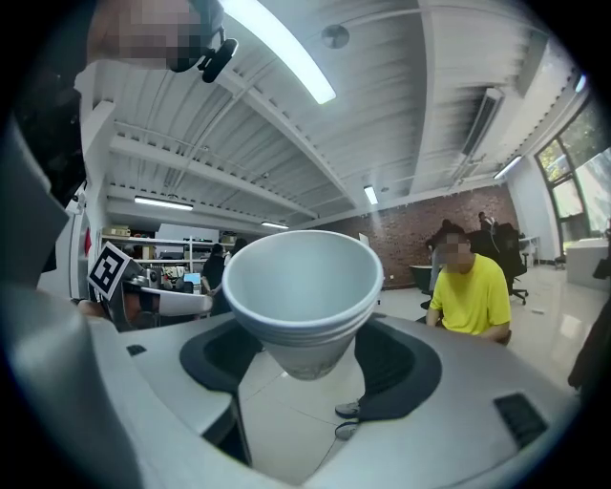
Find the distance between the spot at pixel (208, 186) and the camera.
About 2.709 m from the camera.
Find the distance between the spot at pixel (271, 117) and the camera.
About 1.287 m from the camera.
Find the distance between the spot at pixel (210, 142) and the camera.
About 1.629 m from the camera.
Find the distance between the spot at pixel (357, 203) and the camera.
About 4.475 m from the camera.
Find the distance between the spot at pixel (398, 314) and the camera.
About 2.186 m from the camera.
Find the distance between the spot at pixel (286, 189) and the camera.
About 3.395 m from the camera.
